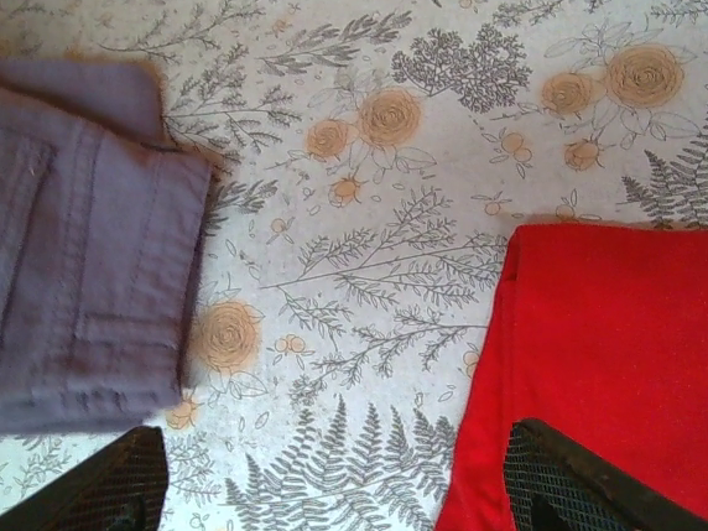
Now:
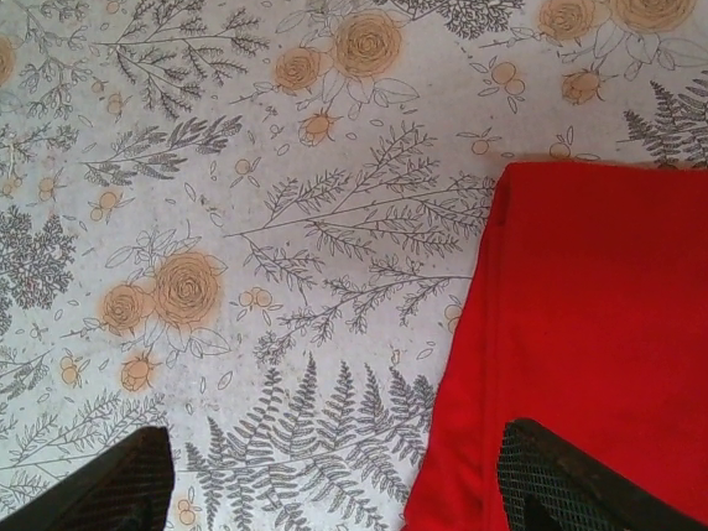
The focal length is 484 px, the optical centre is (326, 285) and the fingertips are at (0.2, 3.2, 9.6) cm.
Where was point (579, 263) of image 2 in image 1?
[585, 314]
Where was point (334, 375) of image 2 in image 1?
[363, 416]
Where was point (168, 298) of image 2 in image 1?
[211, 344]
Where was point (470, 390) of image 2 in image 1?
[488, 430]
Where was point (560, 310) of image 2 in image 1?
[568, 356]
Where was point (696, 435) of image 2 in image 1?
[701, 473]
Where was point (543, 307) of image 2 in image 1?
[553, 354]
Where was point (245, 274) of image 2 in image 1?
[280, 322]
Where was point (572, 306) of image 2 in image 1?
[580, 353]
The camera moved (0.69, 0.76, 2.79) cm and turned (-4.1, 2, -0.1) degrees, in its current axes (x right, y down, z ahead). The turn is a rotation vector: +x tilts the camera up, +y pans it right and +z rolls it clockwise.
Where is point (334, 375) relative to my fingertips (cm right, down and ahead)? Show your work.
In image 1: (363, 416)
Lens distortion: small
Corrected for the turn = (363, 416) rotated by (4.1, -2, 0.1) degrees = (345, 379)
Disparity in x = 345 - 334 = 11 px
Pixels from centre = 345 - 326 = 19 px
Depth = (focal length × move right - pixels from centre × move ahead) / disparity = (484 × 0.69 - 19 × 2.79) / 11 = (333.96 - 53.01) / 11 = 280.95 / 11 = 25.5 cm
Right of the camera = (x - centre x) × depth / focal length = (334 - 326) × 25.5 / 484 = 0.4 cm
Down from the camera = (y - centre y) × depth / focal length = (375 - 285) × 25.5 / 484 = 4.7 cm
From the fingertips = (right, down, depth) - fingertips = (0.4, 4.7, 25.5) - (0.2, 3.2, 9.6) = (0.2, 1.5, 15.9) cm
If I closed now, would that point be between the fingertips? no
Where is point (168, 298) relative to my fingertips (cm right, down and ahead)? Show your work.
In image 1: (211, 344)
Lens distortion: small
Corrected for the turn = (211, 344) rotated by (4.1, -2, 0.1) degrees = (194, 309)
Disparity in x = 194 - 168 = 26 px
Pixels from centre = 194 - 326 = -132 px
Depth = (focal length × move right - pixels from centre × move ahead) / disparity = (484 × 0.69 - (-132) × 2.79) / 26 = (333.96 - (-368.28)) / 26 = 702.24 / 26 = 27.0 cm
Right of the camera = (x - centre x) × depth / focal length = (168 - 326) × 27.0 / 484 = -8.8 cm
Down from the camera = (y - centre y) × depth / focal length = (298 - 285) × 27.0 / 484 = 0.7 cm
From the fingertips = (right, down, depth) - fingertips = (-8.8, 0.7, 27.0) - (0.2, 3.2, 9.6) = (-9.0, -2.5, 17.4) cm
If I closed now, would that point be between the fingertips? no
